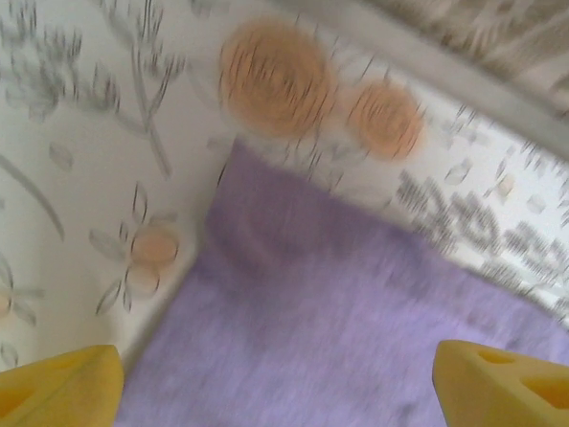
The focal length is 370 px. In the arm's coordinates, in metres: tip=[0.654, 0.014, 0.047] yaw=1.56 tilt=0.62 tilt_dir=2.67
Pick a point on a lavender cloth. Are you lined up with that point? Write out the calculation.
Lavender cloth: pixel (300, 332)
Where the gripper would land if lowered straight down: (256, 341)
Offset right in the picture ≈ 0.015 m
Offset up in the picture ≈ 0.002 m
Picture right, in the arm's axes = (cos(yaw), sin(yaw)) = (cos(1.56), sin(1.56)) = (0.011, 1.000)
Picture up, in the arm's axes = (-sin(yaw), cos(yaw)) = (-1.000, 0.011)
Move = offset right · picture right + offset up · picture up = 0.015 · (0.011, 1.000) + 0.002 · (-1.000, 0.011) = (-0.002, 0.015) m
New position = tip + move = (0.654, 0.014) + (-0.002, 0.015) = (0.652, 0.029) m
Distance to move = √((-0.002)² + 0.015²) = 0.015 m
Lined up (within 0.02 m)? 0.015 < 0.02, so yes
